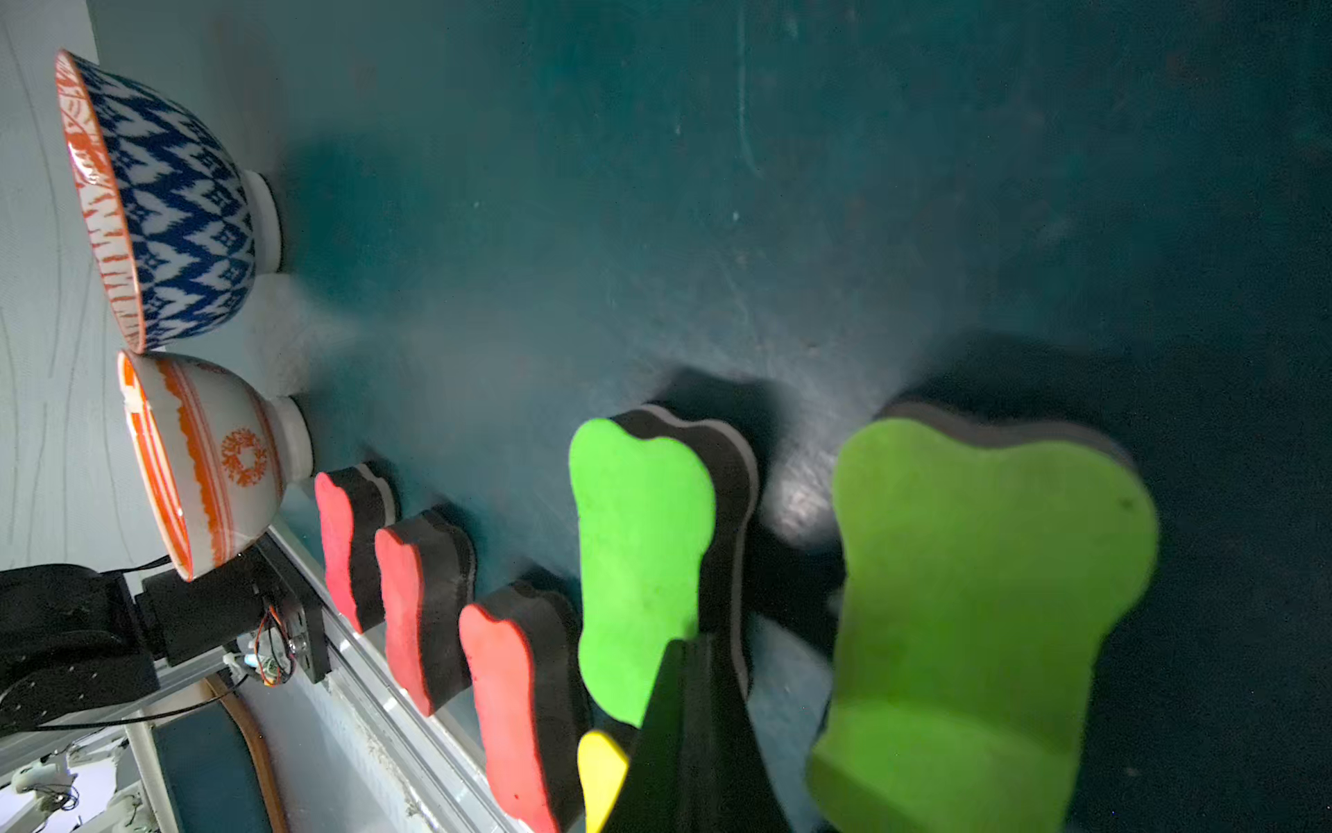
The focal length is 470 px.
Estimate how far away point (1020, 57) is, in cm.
6.5
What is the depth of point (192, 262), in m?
0.195
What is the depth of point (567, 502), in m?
0.141
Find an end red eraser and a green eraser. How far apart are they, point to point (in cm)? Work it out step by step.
End red eraser: at (423, 548), depth ≈ 17.0 cm
Green eraser: at (996, 525), depth ≈ 5.8 cm
Offset in the image plane ≈ 13.6 cm
Depth offset = 17.0 - 5.8 = 11.2 cm
Distance = √(offset in the image plane² + depth offset²) = √(13.6² + 11.2²) = 17.6 cm
